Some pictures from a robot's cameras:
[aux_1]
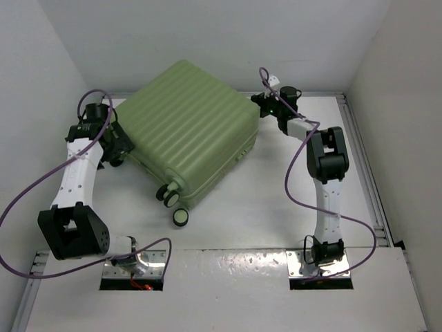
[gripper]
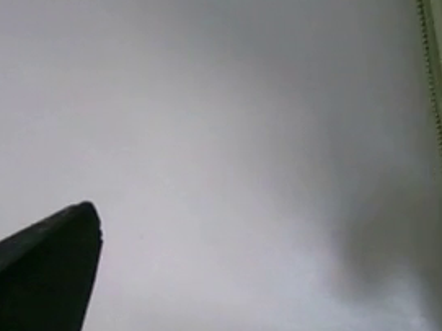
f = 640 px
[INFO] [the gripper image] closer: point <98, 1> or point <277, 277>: point <98, 1>
